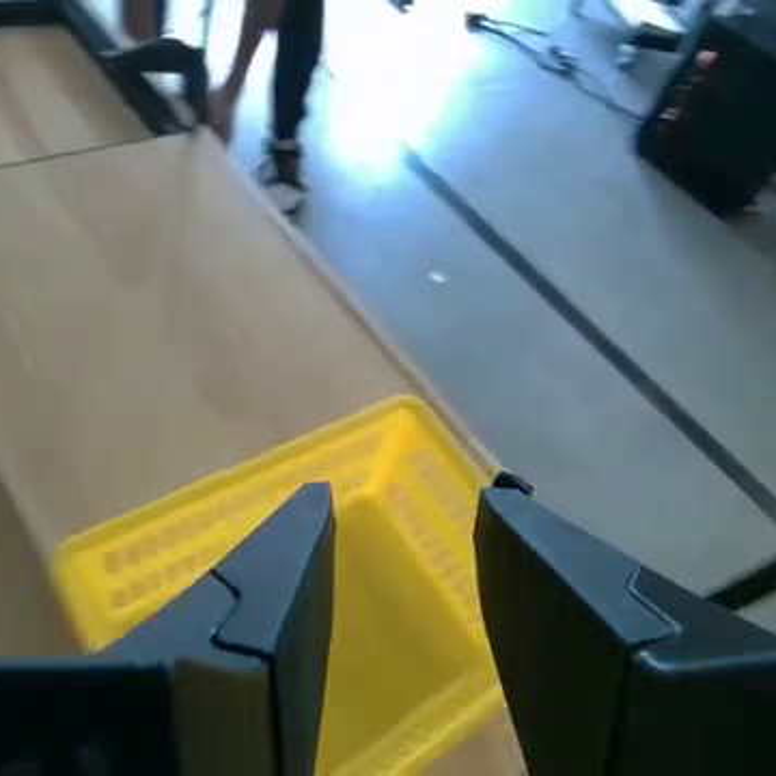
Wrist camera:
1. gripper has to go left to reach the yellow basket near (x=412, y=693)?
no
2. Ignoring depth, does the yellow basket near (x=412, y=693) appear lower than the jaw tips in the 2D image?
yes
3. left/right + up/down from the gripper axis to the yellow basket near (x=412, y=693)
right: 16 millimetres; down: 151 millimetres
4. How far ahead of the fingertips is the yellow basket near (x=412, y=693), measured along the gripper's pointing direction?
119 millimetres
